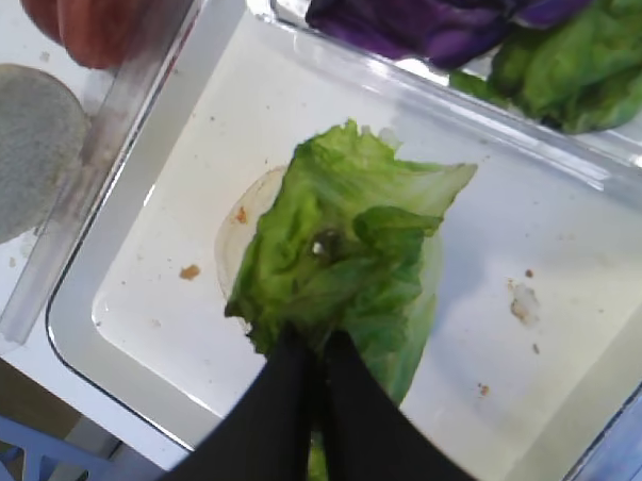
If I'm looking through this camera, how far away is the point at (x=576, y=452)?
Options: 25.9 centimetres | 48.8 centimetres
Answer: 25.9 centimetres
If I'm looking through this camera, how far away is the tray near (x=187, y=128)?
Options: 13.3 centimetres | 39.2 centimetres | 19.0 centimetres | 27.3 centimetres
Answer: 27.3 centimetres
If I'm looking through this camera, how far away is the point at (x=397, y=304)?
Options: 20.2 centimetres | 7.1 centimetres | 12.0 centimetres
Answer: 12.0 centimetres
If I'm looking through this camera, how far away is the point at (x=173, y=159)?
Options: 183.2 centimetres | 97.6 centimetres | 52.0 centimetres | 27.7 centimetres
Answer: 27.7 centimetres
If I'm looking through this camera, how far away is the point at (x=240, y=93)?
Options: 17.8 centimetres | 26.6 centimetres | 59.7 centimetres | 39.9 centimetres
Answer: 26.6 centimetres
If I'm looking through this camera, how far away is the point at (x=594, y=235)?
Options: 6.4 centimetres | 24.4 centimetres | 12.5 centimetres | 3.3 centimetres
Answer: 24.4 centimetres
